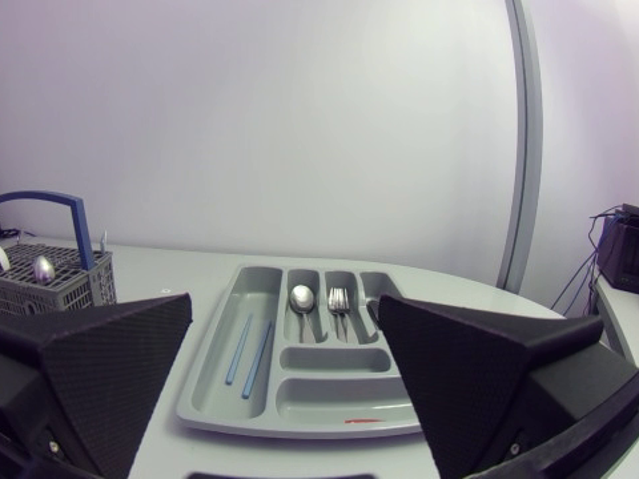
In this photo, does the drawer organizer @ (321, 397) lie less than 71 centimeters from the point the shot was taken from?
yes
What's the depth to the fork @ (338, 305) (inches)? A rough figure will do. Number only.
20
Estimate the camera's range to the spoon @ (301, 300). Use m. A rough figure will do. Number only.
0.51
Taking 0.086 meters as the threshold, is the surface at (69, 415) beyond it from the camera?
no
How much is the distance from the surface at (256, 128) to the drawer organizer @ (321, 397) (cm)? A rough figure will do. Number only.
64
